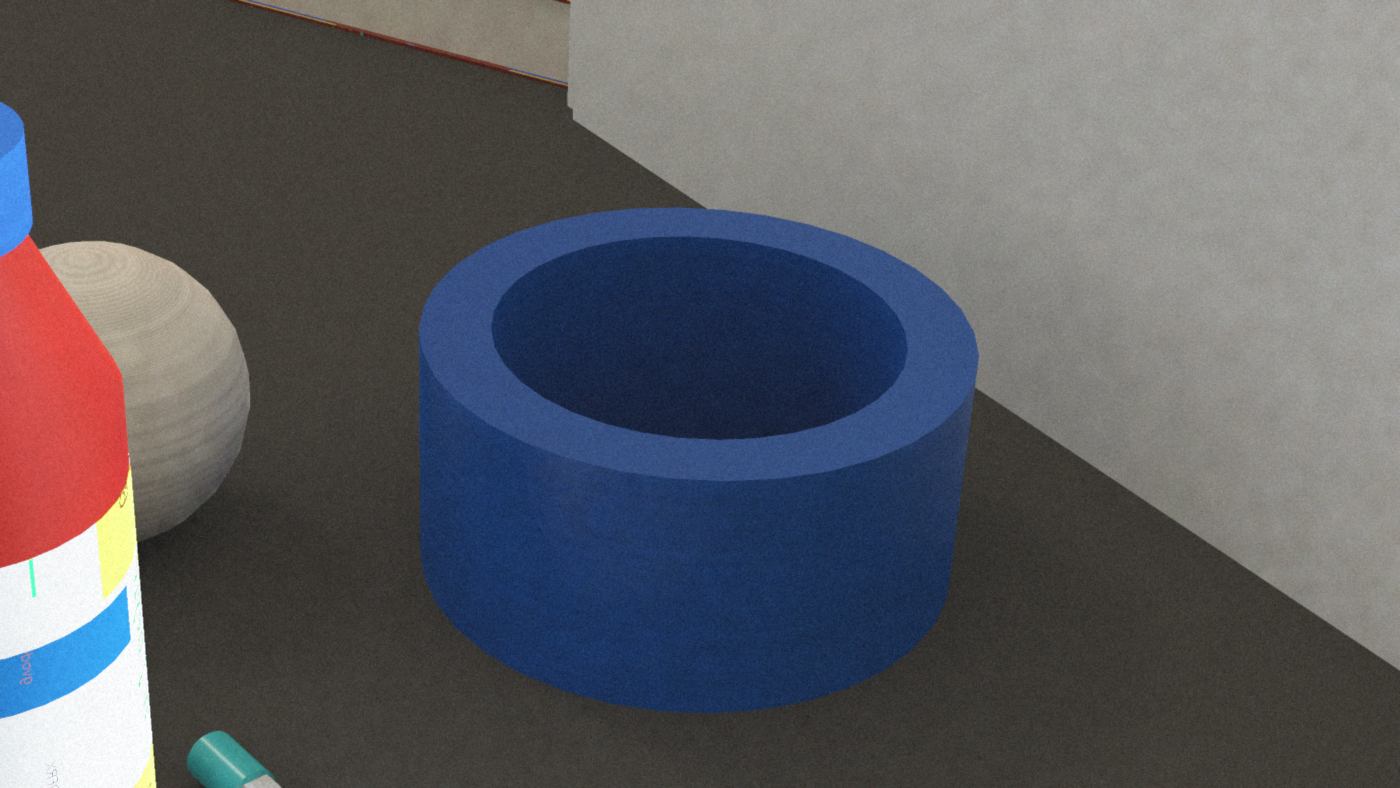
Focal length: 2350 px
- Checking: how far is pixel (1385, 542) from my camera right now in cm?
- Roughly 42.7 centimetres
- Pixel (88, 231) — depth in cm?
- Roughly 55.4 centimetres
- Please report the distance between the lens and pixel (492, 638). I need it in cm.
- Roughly 41.8 centimetres
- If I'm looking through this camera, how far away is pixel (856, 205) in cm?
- Roughly 53.2 centimetres
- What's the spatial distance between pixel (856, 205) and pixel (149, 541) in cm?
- Roughly 17.9 centimetres
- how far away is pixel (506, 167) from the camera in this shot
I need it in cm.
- Roughly 59.7 centimetres
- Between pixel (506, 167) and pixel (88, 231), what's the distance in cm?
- Roughly 10.6 centimetres
